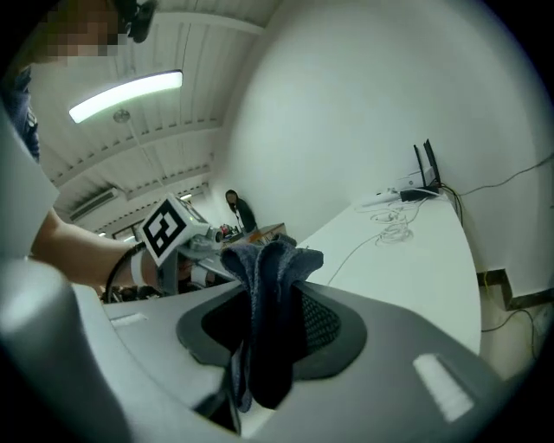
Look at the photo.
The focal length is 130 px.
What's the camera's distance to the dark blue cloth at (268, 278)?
The depth is 8.6 cm.
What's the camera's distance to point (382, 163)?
The depth is 63.6 cm.
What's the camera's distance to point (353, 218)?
The depth is 60.6 cm.
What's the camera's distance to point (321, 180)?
The depth is 104.3 cm.
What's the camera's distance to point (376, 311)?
The depth is 4.8 cm.
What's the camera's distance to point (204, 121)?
The depth is 180.5 cm.
